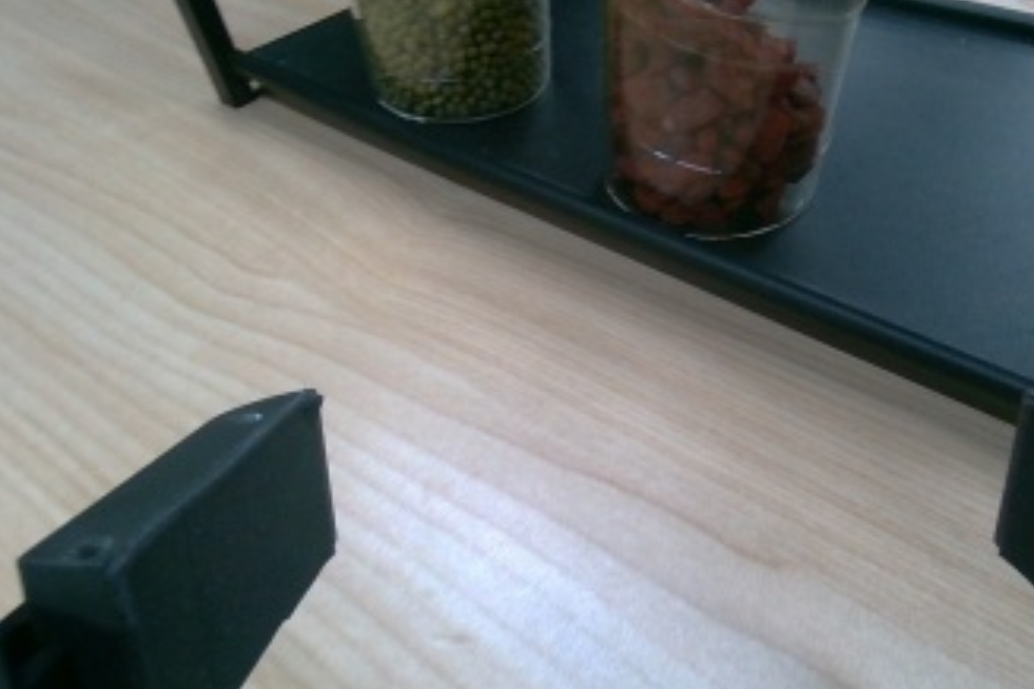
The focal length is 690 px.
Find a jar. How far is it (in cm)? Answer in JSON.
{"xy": [725, 55], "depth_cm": 15.8}
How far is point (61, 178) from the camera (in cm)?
22.9
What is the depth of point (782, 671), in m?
0.12
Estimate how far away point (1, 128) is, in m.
0.25
